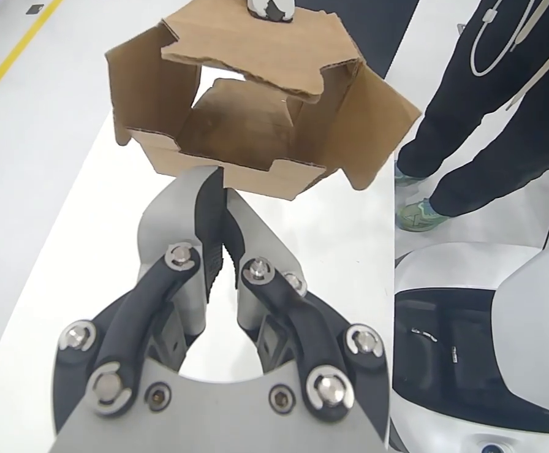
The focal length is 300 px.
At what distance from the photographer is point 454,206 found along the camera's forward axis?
3.466ft

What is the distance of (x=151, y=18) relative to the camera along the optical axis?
5.402 feet

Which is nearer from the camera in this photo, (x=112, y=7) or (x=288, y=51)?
(x=288, y=51)

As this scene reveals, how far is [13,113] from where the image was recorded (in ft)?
4.400

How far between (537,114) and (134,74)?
841 millimetres

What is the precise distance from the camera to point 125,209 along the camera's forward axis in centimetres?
50.4

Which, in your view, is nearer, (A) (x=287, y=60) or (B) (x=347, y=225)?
(A) (x=287, y=60)

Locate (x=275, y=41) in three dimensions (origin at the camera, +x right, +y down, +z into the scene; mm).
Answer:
(1, -75, 113)

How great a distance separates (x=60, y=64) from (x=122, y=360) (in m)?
2.156

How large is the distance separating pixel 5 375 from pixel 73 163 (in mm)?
1170

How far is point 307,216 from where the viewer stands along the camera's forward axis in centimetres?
51.6

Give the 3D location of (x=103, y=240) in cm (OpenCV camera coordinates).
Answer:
(-30.1, 2.8, 48.2)

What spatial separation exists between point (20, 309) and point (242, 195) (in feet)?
1.406

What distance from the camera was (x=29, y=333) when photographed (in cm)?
42.2

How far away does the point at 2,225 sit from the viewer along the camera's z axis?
1.138m

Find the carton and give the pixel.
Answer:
(242,110)

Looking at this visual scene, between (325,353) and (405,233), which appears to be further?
(405,233)

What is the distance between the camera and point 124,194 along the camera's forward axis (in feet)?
1.685
